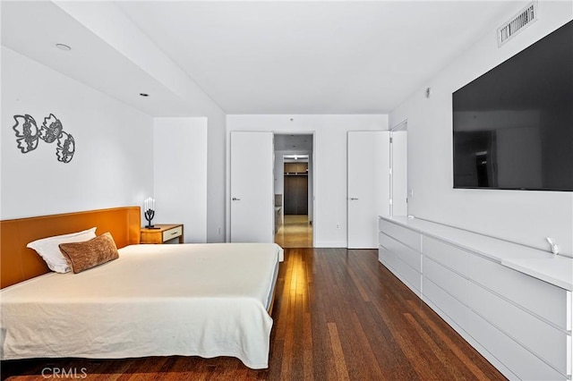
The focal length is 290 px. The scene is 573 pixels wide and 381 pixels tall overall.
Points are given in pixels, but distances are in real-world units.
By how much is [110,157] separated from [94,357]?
94.1 inches

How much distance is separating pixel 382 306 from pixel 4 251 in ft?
10.6

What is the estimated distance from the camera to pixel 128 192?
3.99m

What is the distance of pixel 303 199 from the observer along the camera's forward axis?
1332 centimetres

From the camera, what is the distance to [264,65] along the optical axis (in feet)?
11.3

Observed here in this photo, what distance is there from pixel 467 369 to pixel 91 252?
307 cm

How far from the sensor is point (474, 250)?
2.17 meters

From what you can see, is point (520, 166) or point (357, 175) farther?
point (357, 175)

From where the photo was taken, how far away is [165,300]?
189cm

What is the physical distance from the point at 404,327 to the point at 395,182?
350cm

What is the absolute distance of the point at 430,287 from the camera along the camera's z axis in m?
2.92

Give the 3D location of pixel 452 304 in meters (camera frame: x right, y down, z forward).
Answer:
(1.43, 0.98, 2.53)

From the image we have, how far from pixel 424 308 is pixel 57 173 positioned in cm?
377

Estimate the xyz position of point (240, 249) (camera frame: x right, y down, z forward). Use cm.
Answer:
(-50, 65, 320)

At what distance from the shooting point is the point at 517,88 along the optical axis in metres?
2.24

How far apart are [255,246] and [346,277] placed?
1350 mm

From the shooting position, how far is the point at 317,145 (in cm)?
586

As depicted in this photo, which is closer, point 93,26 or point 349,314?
point 93,26

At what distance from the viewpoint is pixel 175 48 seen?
3.04 metres

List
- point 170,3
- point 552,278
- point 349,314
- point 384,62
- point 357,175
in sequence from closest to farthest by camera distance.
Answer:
point 552,278 < point 170,3 < point 349,314 < point 384,62 < point 357,175

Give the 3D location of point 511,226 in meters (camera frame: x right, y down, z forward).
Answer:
(1.83, 0.30, 2.40)

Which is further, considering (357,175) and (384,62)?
(357,175)

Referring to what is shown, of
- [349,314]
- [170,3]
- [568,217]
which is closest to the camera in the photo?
[568,217]
